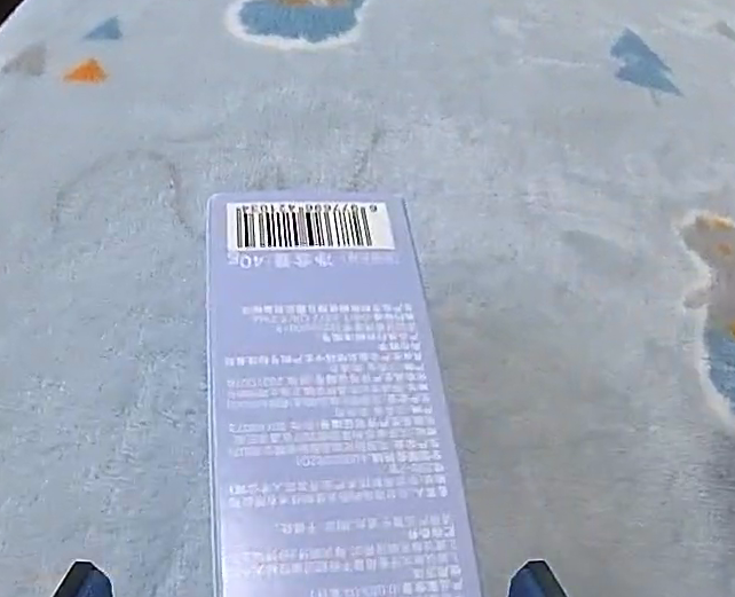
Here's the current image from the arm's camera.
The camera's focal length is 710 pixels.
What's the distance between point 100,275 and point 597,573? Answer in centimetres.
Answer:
14.1 cm
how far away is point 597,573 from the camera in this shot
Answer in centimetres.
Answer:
14.3 cm
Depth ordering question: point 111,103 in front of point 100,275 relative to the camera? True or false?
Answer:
false
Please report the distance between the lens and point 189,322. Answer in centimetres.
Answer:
16.7 cm
